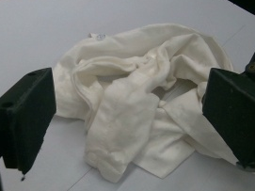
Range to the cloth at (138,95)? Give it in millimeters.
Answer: 191mm from the camera.
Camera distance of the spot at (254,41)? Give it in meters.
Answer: The spot at (254,41) sits about 0.383m away.
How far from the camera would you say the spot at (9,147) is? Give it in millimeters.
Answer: Looks like 72mm.
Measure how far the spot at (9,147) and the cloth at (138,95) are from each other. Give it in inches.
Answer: The distance is about 5.2in.
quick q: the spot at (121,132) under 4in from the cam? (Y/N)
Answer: N
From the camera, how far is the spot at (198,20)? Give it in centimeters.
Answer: The depth is 39.2cm.
